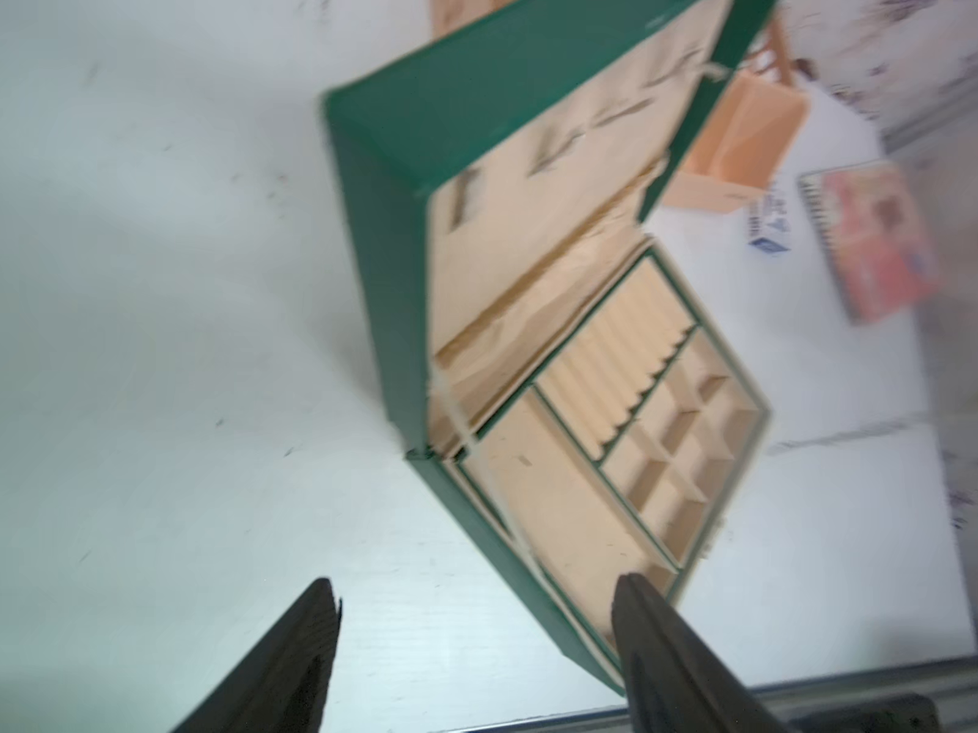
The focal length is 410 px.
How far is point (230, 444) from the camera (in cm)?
22.8
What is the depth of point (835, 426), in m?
0.45
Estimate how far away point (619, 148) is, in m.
0.20
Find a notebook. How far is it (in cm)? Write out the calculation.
Location: (865, 215)
Edges: (847, 167), (902, 307)
Span in pixels = √((902 - 847)² + (307 - 167)²) = 150 px
True span ≈ 19.2 cm
Depth = focal length × true span / span in pixels = 410 × 19.2 / 150 = 52.5 cm
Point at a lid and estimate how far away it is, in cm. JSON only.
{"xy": [507, 181], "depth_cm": 13.5}
